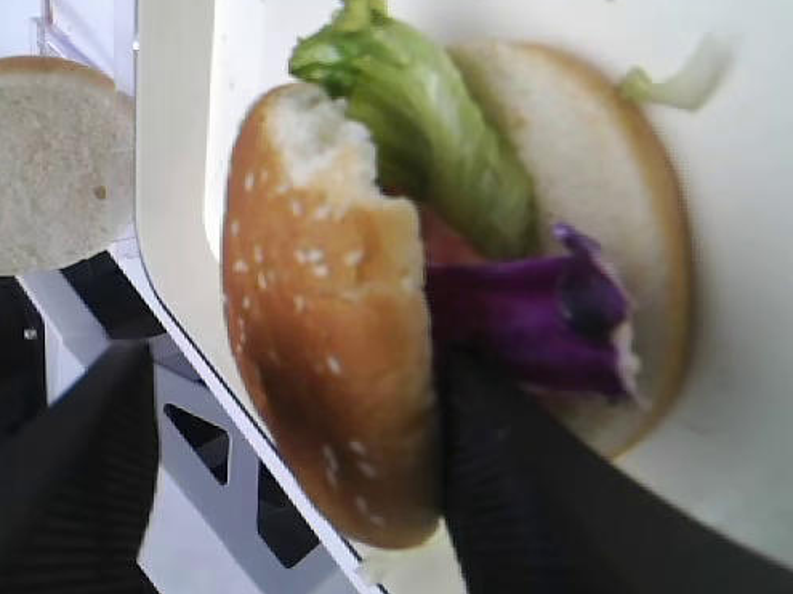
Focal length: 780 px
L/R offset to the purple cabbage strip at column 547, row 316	Right: 3.5 centimetres.
